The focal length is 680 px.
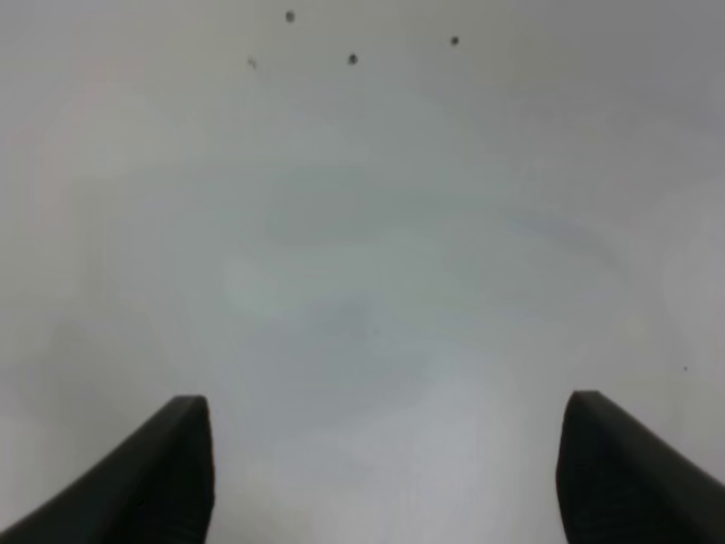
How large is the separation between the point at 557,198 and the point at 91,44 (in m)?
0.161

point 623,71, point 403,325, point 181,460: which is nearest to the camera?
point 181,460

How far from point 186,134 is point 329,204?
0.052 metres

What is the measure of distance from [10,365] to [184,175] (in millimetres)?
104

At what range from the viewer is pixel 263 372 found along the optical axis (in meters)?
0.268

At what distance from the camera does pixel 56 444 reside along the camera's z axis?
10.99 inches

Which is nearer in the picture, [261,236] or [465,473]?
[261,236]

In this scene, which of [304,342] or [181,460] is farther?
[304,342]

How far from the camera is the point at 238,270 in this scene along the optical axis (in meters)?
0.249

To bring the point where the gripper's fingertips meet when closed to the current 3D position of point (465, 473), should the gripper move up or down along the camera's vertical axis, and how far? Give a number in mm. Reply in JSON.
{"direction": "down", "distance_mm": 54}

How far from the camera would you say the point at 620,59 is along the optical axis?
22.2 centimetres

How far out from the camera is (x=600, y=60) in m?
0.222

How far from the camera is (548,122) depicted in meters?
0.230

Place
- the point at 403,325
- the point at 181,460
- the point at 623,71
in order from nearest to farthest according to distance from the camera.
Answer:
the point at 181,460
the point at 623,71
the point at 403,325

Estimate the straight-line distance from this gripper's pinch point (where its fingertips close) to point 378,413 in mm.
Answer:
157

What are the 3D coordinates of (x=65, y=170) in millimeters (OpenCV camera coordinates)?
(-101, -35, 231)

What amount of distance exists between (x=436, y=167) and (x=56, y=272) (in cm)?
14.0

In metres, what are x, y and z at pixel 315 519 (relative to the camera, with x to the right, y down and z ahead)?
(-0.023, 0.106, 0.302)

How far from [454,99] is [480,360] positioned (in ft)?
0.337

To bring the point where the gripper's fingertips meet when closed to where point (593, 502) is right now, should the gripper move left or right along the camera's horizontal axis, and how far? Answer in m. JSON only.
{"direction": "right", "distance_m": 0.032}

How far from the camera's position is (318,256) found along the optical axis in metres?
0.248

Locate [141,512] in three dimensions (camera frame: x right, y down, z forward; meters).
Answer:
(-0.029, 0.031, 0.090)

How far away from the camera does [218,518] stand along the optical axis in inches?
11.78

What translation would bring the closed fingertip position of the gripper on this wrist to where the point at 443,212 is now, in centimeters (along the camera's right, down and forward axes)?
(2.3, -5.3, 11.9)

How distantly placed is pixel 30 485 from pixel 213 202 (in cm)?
15.0

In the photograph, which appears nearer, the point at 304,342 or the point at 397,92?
the point at 397,92

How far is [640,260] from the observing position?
0.833 ft
